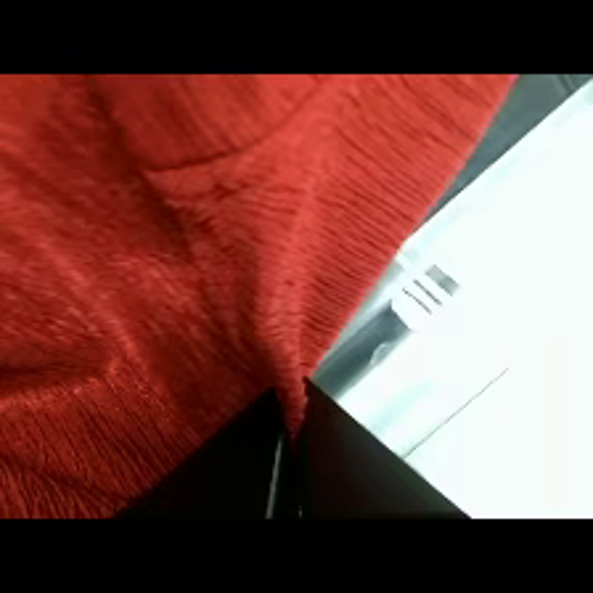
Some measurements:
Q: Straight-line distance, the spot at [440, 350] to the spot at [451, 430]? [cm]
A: Approx. 3.1 centimetres
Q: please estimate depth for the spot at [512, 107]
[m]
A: Approx. 0.176 metres
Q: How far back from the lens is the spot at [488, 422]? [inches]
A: Approx. 8.5 inches
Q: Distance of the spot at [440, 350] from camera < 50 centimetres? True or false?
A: True
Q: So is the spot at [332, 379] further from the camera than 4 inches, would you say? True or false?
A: True
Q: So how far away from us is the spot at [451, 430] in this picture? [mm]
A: Approx. 214 millimetres
